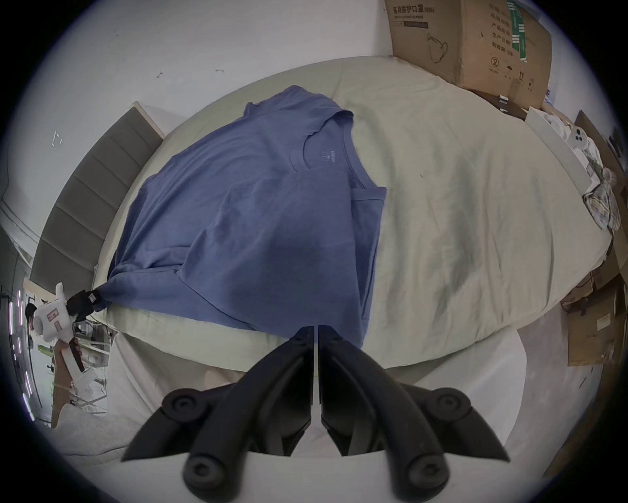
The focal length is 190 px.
Prompt: Depth-wise, the spot at pixel (x=287, y=91) or the spot at pixel (x=224, y=247): which comes first?
a: the spot at pixel (x=287, y=91)
b: the spot at pixel (x=224, y=247)
Response: b

Prompt: Is the spot at pixel (x=438, y=258) in excess of 30 centimeters from the lens?
a: Yes
b: No
Response: b

Prompt: Estimate depth: the spot at pixel (x=296, y=188).
a: 11.9 centimeters
b: 22.0 centimeters
Response: b

Prompt: Guess how far the spot at pixel (x=284, y=384) is from the lens.
a: 9.1 centimeters
b: 6.1 centimeters
c: 4.1 centimeters
Response: b

Prompt: please estimate depth for the spot at pixel (x=417, y=113)
a: 24.6 centimeters
b: 12.1 centimeters
Response: a

